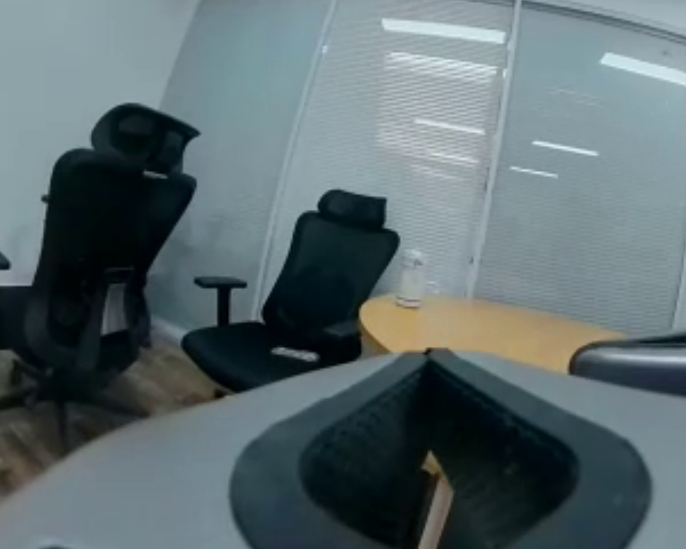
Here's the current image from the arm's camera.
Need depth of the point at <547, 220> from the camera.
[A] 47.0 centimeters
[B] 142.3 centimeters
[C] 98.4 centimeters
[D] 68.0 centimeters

B

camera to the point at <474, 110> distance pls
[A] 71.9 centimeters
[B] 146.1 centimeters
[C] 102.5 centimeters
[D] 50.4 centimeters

B

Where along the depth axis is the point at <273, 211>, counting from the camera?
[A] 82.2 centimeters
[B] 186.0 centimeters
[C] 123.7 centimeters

B

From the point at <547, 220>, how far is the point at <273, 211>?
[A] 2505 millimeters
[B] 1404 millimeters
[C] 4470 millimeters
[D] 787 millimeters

B

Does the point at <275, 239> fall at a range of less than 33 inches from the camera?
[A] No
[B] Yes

A

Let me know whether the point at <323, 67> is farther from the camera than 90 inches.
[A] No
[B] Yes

A

